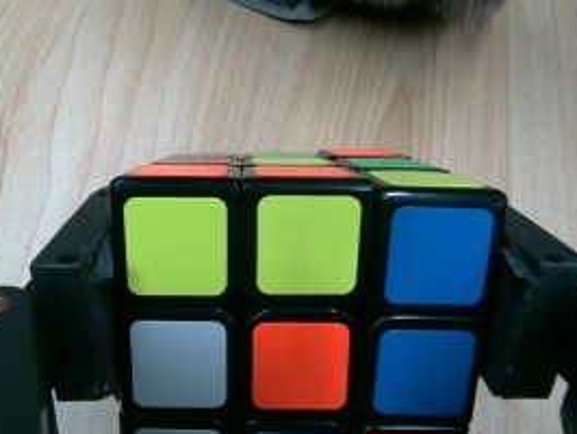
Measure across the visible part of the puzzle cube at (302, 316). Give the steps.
True size ≈ 6.2 cm
Edges: (116, 316), (486, 316)
Size in pixels = 486 − 116 = 370 px
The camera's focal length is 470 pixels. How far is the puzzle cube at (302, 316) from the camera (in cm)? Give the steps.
Depth = focal length × true size / size in pixels = 470 × 6.2 / 370 = 7.9 cm
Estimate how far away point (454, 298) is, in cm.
7.7
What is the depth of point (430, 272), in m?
0.08
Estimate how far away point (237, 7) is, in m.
0.20
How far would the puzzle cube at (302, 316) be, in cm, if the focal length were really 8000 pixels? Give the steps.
Depth = focal length × true size / size in pixels = 8000 × 6.2 / 370 = 134.1 cm
